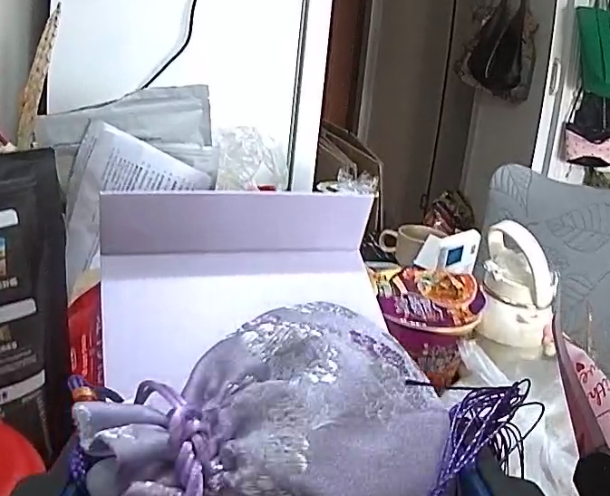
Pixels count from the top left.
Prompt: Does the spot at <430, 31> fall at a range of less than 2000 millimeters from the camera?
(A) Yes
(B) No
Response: B

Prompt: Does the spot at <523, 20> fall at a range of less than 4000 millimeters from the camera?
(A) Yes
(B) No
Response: A

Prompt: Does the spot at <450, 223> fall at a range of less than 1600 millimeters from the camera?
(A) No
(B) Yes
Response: A

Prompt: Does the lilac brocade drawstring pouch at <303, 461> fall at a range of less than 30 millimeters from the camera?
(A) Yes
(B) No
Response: B

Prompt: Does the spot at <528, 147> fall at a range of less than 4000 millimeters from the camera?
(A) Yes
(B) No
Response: A

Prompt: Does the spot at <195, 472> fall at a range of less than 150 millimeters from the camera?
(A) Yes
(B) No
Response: A

